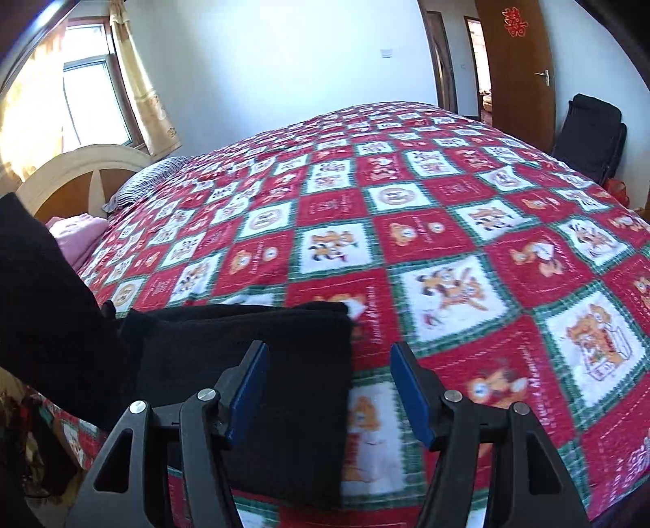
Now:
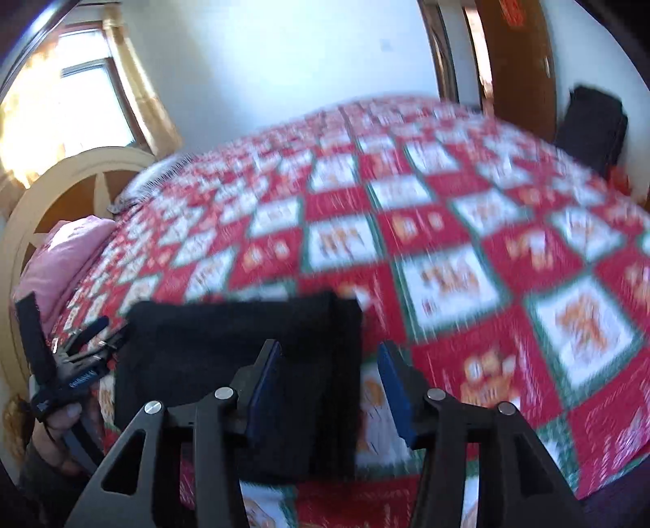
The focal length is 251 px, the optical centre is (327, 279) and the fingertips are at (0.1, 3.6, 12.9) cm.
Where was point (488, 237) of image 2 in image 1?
[492, 245]
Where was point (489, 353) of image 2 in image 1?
[496, 368]
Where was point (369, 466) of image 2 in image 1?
[360, 496]
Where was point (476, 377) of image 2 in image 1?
[481, 394]
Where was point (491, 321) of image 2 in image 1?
[497, 332]
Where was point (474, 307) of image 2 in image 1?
[478, 317]
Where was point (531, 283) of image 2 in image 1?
[540, 293]
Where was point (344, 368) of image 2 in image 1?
[335, 384]
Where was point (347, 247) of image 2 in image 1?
[340, 253]
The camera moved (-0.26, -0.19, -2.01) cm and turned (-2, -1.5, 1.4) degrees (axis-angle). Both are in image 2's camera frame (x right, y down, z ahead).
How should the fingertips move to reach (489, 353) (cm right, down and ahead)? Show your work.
Same point in image 1: (496, 368)
Lens distortion: too large to triangulate
Depth ~ 14.3 cm
Right of the camera ~ 11.4 cm
Down from the camera ~ 5.2 cm
Offset = (right, down, depth) - fingertips = (11.4, 5.2, 14.3) - (0.1, 3.6, 12.9) = (11.3, 1.6, 1.4) cm
Between the fingers? no
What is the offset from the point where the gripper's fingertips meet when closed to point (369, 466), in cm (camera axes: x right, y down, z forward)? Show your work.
Same point in image 1: (360, 496)
Lens distortion: too large to triangulate
Depth ~ 12.9 cm
Right of the camera ~ 2.8 cm
Down from the camera ~ 12.3 cm
Offset = (right, down, depth) - fingertips = (2.8, 12.3, 12.9) - (0.1, 3.6, 12.9) = (2.7, 8.7, 0.0) cm
Between the fingers? no
